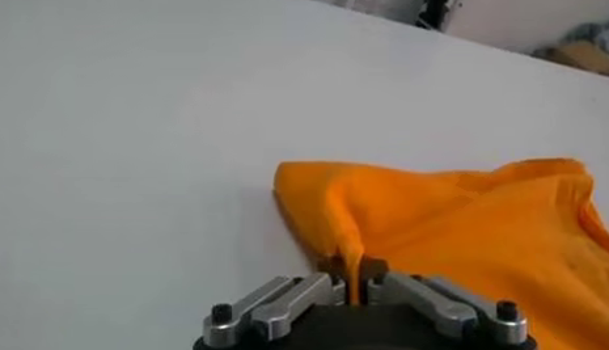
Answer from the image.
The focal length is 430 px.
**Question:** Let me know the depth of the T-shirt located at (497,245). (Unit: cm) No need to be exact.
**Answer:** That's 28 centimetres.

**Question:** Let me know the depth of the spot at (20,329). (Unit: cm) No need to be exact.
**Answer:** That's 18 centimetres.

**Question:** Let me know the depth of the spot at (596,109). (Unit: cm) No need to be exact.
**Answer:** That's 60 centimetres.

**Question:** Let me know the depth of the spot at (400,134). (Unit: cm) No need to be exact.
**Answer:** That's 38 centimetres.

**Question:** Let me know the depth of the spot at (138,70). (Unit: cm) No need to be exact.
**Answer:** That's 34 centimetres.

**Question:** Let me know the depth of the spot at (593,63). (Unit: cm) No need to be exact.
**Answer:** That's 212 centimetres.

